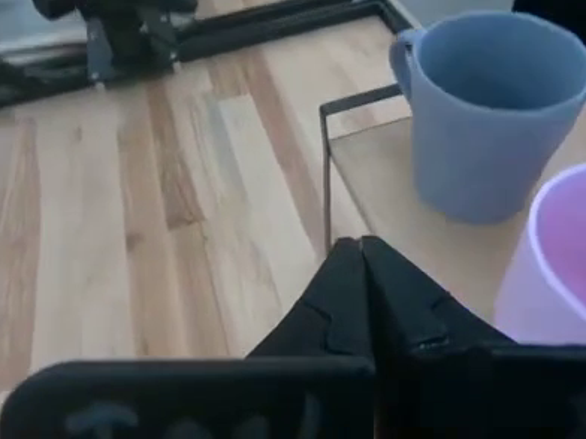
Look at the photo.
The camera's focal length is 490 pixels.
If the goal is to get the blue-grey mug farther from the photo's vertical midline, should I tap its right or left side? Left
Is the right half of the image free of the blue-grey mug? No
